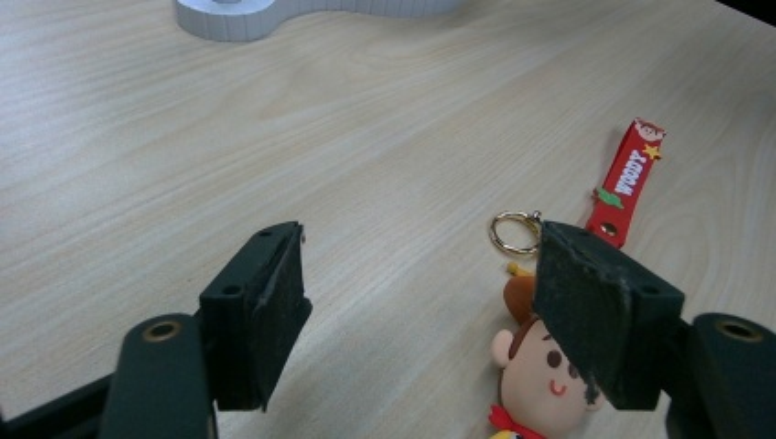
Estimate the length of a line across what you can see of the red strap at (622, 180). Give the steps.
Physical span ≈ 1.7 cm
Opposite edges: (607, 174), (641, 188)
Apparent span = sqrt((641 - 607)^2 + (188 - 174)^2) = 37 px
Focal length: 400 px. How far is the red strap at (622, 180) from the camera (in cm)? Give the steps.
Distance from the camera = focal length * physical span / apparent span = 400 * 1.7 / 37 = 18.4 cm
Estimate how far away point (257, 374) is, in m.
0.067
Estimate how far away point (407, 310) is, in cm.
13.9
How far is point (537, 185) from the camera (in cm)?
19.2
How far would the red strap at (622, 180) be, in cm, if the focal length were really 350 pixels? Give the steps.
Distance from the camera = focal length * physical span / apparent span = 350 * 1.7 / 37 = 16.1 cm
